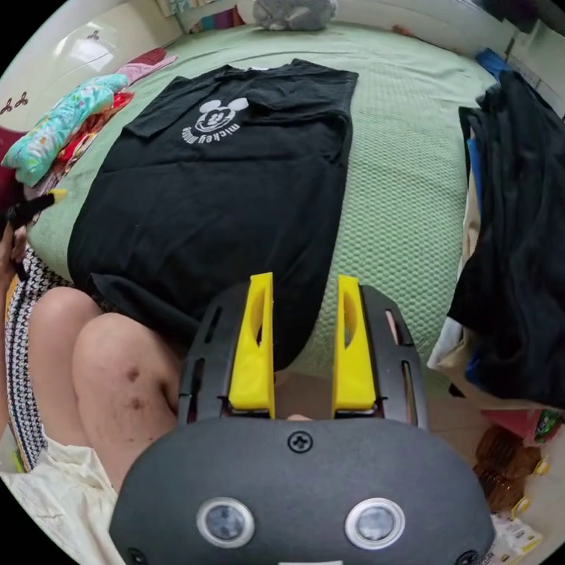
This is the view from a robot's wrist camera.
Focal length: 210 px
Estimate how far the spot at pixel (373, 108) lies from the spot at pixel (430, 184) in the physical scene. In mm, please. ~189 mm
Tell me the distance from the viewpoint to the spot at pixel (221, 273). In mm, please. ~226 mm
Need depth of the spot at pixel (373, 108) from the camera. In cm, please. ~27.1 cm
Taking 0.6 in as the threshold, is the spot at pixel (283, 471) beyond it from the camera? yes
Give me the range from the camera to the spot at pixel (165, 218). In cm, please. ~26.0 cm
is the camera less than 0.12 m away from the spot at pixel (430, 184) no
